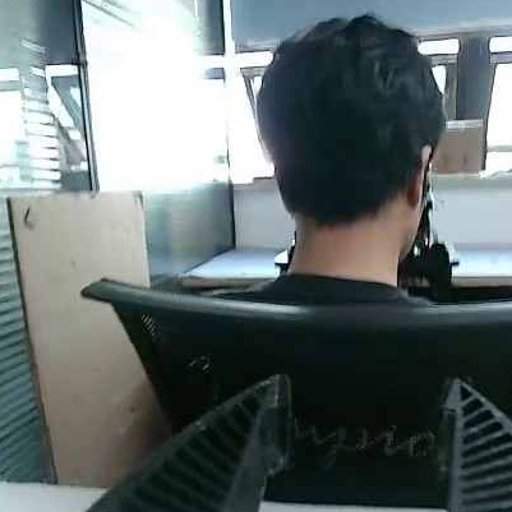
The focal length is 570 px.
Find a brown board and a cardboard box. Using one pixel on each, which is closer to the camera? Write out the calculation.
Brown board: pixel (75, 239), depth ≈ 117.3 cm
Cardboard box: pixel (459, 155), depth ≈ 200.4 cm
Comparison: 117.3 < 200.4
Closer to the camera: brown board
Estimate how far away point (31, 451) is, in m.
1.132
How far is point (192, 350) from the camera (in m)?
0.592
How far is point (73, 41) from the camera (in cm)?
118.9
